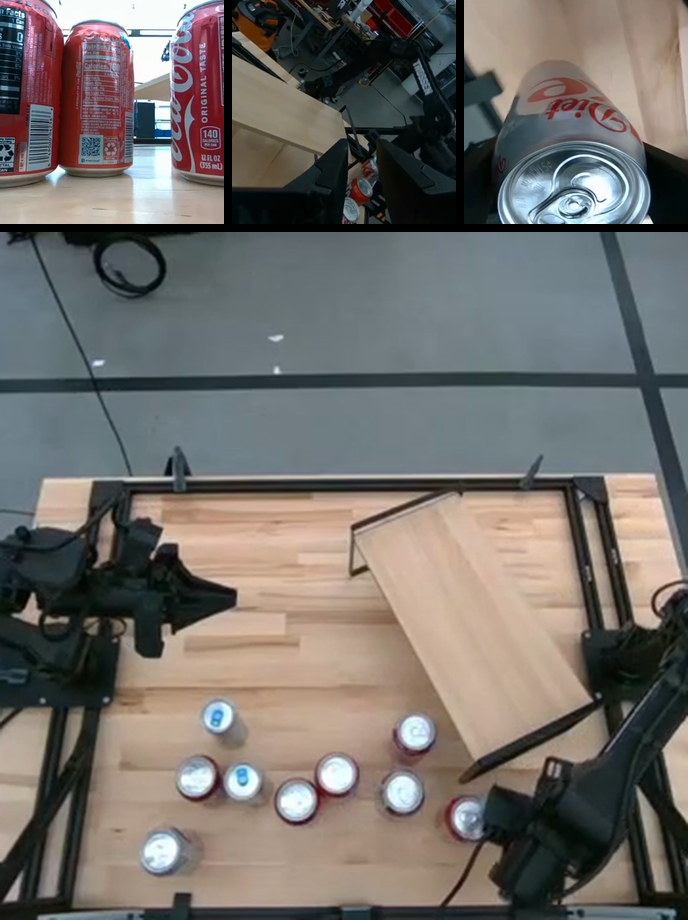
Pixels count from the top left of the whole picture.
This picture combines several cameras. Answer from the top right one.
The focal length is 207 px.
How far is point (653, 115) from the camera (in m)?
0.227
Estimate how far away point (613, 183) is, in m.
0.071
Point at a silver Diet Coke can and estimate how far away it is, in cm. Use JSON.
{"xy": [567, 122], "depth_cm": 7.1}
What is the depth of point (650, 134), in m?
0.240
